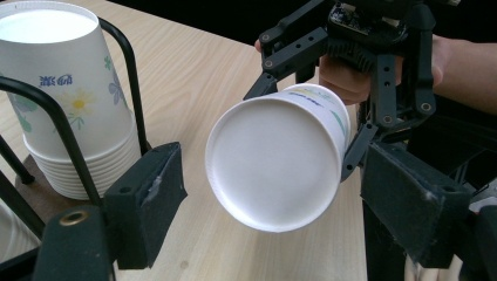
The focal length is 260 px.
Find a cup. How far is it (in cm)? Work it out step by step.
Location: (278, 141)
Edge pixels: (262, 96), (303, 225)
Apparent size = √((303 − 262)² + (225 − 96)²) = 135 px
Physical size ≈ 5.1 cm
Depth = focal length × physical size ÷ apparent size = 260 × 5.1 ÷ 135 = 9.8 cm
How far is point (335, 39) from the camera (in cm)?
17.1
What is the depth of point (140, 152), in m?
0.232
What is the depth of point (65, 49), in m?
0.130
